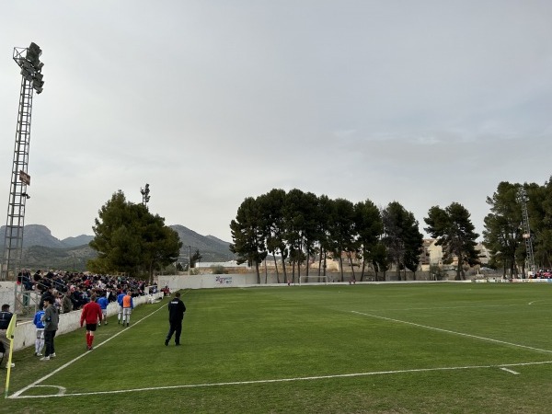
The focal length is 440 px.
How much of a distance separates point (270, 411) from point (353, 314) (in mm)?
18609

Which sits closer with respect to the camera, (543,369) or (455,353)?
(543,369)

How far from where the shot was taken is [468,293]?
42844 millimetres

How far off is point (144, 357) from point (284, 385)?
5.82 metres

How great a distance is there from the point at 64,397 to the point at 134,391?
1287mm

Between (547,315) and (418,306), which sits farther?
(418,306)

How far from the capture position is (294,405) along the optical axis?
24.9 feet

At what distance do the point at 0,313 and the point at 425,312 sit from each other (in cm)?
2052

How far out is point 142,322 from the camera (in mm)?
24906

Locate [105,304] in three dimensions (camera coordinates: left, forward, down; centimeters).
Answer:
(992, 2580, 564)

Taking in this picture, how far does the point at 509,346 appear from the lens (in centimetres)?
1291

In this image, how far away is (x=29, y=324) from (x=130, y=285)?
26412mm

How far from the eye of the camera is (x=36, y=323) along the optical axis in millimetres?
14805

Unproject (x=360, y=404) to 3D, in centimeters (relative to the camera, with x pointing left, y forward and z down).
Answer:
(-144, 757, 337)

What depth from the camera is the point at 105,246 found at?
219 ft

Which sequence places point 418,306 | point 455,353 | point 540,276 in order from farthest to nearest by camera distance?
point 540,276
point 418,306
point 455,353

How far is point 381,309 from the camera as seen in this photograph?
27797 millimetres

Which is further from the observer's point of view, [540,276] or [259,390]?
[540,276]

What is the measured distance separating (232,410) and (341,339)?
8.72 m

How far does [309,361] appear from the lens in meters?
11.5

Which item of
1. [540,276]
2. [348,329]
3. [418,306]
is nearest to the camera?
[348,329]

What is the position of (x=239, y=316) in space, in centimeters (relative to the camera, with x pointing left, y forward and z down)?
(212, 2592, 637)

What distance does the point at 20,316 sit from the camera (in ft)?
77.7
